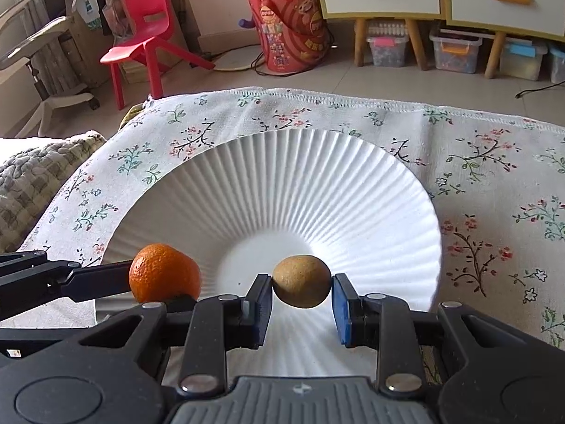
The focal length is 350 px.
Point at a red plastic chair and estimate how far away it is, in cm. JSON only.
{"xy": [145, 19], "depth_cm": 123.9}
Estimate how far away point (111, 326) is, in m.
0.072
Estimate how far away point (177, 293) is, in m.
0.166
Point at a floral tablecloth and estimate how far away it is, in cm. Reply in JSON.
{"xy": [560, 211], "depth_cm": 20.9}
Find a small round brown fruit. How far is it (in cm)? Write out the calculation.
Position in the image: (301, 280)
Opposite edges: (301, 255), (301, 308)
Size in the image = 308 - 255 = 53 px
Physical size ~ 2.2 cm
Depth = focal length * physical size / size in the image = 350 * 2.2 / 53 = 14.5 cm
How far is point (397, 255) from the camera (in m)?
0.180
